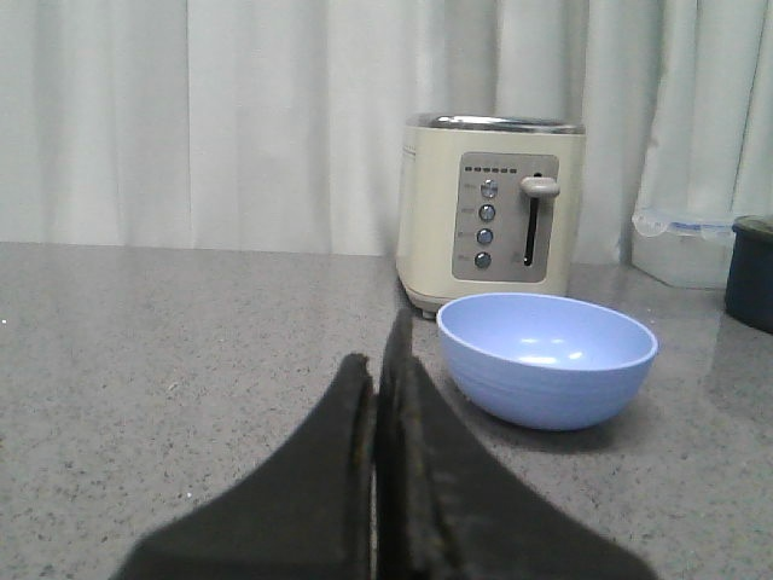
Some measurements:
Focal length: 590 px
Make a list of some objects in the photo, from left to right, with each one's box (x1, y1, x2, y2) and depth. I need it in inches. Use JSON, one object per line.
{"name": "white curtain", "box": [0, 0, 773, 262], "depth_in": 28.9}
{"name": "cream toaster", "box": [396, 114, 585, 317], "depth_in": 19.7}
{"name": "light blue bowl", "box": [437, 292, 658, 430], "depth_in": 16.7}
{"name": "clear plastic container", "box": [632, 209, 734, 289], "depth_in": 26.9}

